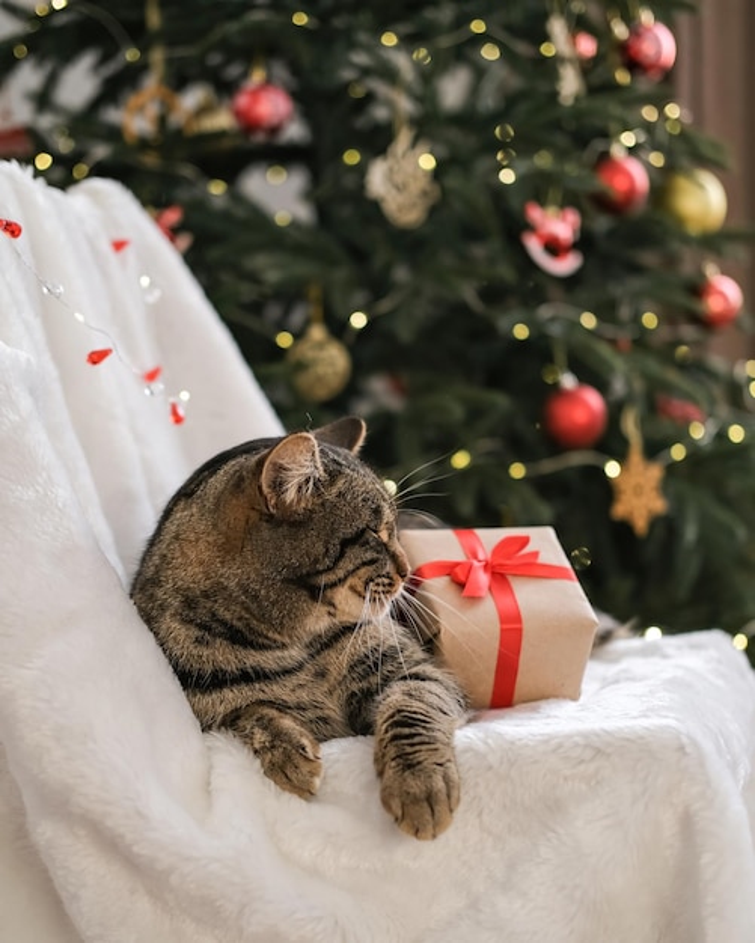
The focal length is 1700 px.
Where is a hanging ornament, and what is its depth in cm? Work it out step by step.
Position in the image: (638, 482)
Opposite edges: (632, 410), (641, 535)
Size in the image = √((641 - 632)² + (535 - 410)²) = 125 px
True size ≈ 13.5 cm
Distance from the camera = focal length · true size / size in the image = 1700 · 13.5 / 125 = 183.6 cm
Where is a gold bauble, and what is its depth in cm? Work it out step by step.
Position in the image: (318, 363)
Opposite edges: (315, 321), (323, 401)
Size in the image = √((323 - 315)² + (401 - 321)²) = 80 px
True size ≈ 8.4 cm
Distance from the camera = focal length · true size / size in the image = 1700 · 8.4 / 80 = 178.5 cm
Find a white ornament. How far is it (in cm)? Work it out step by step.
Position in the image: (403, 181)
Opposite edges: (400, 128), (407, 228)
Size in the image = √((407 - 400)² + (228 - 128)²) = 100 px
True size ≈ 10.5 cm
Distance from the camera = focal length · true size / size in the image = 1700 · 10.5 / 100 = 178.5 cm
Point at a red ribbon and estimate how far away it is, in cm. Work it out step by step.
Position in the image: (501, 592)
Opposite edges: (473, 531), (513, 702)
Size in the image = √((513 - 473)² + (702 - 531)²) = 176 px
True size ≈ 13.2 cm
Distance from the camera = focal length · true size / size in the image = 1700 · 13.2 / 176 = 127.5 cm
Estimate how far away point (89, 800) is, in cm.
111.3
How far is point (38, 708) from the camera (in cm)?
111.9
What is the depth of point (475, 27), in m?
1.83
